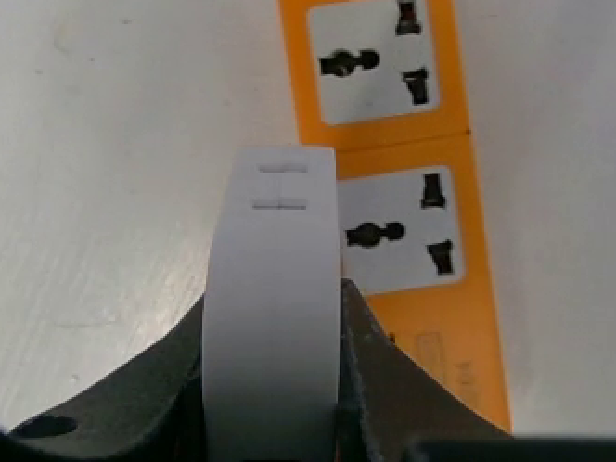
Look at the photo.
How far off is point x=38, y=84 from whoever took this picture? 23.6 centimeters.
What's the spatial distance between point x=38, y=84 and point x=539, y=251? 17.2 centimeters.
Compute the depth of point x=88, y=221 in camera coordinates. 24.1 centimeters.
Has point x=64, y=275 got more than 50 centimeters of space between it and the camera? No.
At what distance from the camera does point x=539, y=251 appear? 23.5 centimeters.
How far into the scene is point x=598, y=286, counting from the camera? 23.6 centimeters.
